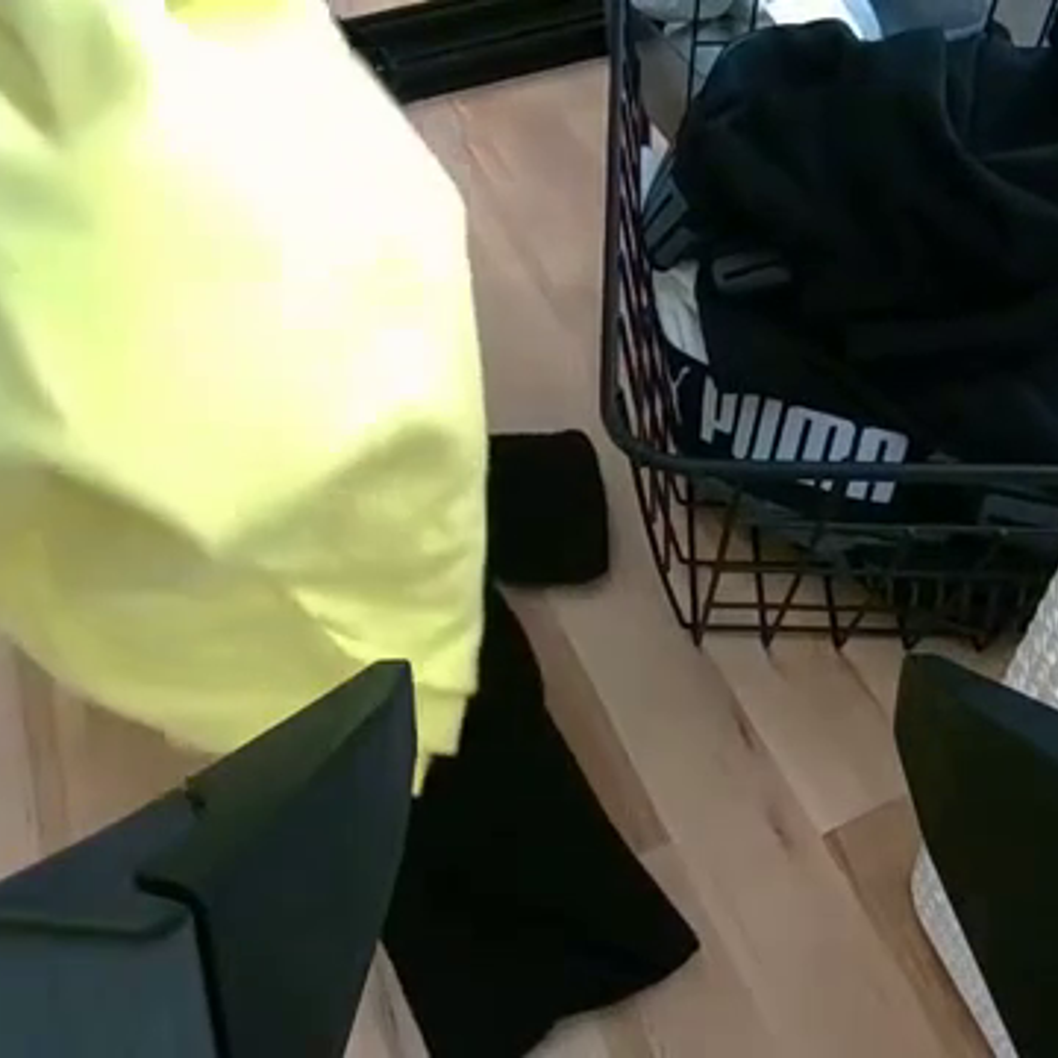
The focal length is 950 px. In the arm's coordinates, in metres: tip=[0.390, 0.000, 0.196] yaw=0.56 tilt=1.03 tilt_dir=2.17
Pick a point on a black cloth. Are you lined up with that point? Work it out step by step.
Black cloth: at (518, 853)
Going straight down, the gripper lands at: (668, 1038)
Gap right in the image ≈ -0.043 m
Gap up in the image ≈ 0.050 m
Image right, in the arm's axes = (cos(yaw), sin(yaw)) = (cos(0.56), sin(0.56)) = (0.847, 0.531)
Image up, in the arm's axes = (-sin(yaw), cos(yaw)) = (-0.531, 0.847)
Move = gap right × image right + gap up × image up = -0.043 × (0.847, 0.531) + 0.050 × (-0.531, 0.847) = (-0.063, 0.020) m
New position = tip + move = (0.390, 0.000) + (-0.063, 0.020) = (0.327, 0.020) m
Distance to move = √((-0.063)² + 0.020²) = 0.066 m
Lined up (within 0.02 m)? 0.066 ≥ 0.02, so no
